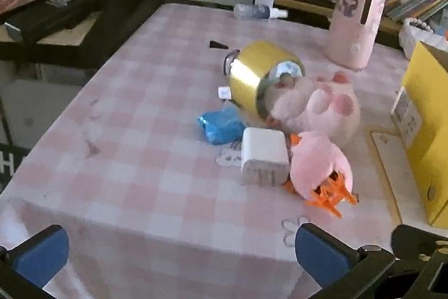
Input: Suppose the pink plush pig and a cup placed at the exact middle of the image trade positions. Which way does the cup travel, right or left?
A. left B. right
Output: B
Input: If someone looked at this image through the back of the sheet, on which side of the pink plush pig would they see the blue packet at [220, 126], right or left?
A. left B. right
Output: B
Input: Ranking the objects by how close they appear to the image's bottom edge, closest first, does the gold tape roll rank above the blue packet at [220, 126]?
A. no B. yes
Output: A
